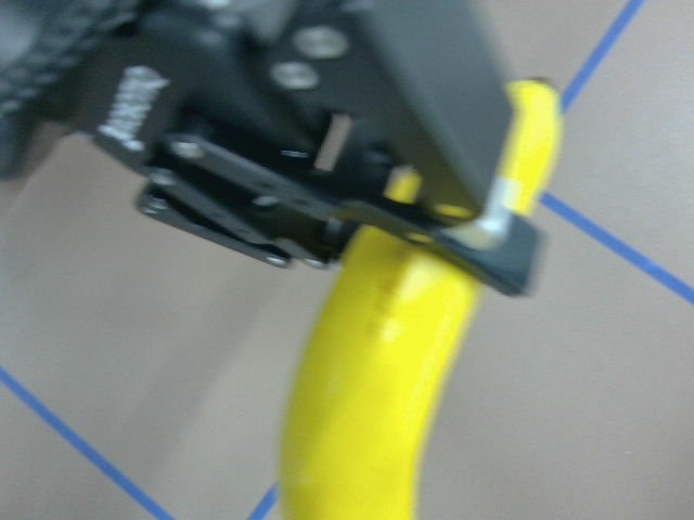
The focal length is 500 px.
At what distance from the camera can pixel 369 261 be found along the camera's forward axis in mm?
149

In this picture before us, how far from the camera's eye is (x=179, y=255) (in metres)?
0.432

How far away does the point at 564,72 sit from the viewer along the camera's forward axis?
398 millimetres

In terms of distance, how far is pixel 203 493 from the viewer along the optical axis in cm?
41.7

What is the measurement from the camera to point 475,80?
0.092 m

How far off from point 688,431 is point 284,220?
1.214 ft

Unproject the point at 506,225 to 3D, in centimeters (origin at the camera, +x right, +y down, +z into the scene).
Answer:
(4.2, -0.9, 13.2)

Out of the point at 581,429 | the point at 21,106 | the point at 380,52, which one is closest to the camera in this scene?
the point at 380,52

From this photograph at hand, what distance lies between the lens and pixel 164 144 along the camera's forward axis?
13.1 centimetres

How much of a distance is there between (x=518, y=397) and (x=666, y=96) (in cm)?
26.0

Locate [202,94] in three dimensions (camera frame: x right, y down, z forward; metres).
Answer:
(-0.031, -0.035, 0.106)

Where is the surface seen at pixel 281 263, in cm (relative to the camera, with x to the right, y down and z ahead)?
(-2.6, 0.2, 19.5)

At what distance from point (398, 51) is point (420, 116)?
14 millimetres

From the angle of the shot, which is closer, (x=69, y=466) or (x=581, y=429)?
(x=581, y=429)

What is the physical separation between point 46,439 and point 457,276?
0.446 m

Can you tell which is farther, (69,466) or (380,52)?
(69,466)

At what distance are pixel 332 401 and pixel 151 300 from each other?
33.1 cm

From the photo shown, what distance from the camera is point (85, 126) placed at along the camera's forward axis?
0.133 m

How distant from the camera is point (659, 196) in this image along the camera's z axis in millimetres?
383

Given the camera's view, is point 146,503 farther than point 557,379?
Yes

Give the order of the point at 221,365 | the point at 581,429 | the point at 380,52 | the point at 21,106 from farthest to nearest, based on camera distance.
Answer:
the point at 221,365, the point at 581,429, the point at 21,106, the point at 380,52

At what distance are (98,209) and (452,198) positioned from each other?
41.6cm

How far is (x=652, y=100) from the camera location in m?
0.388
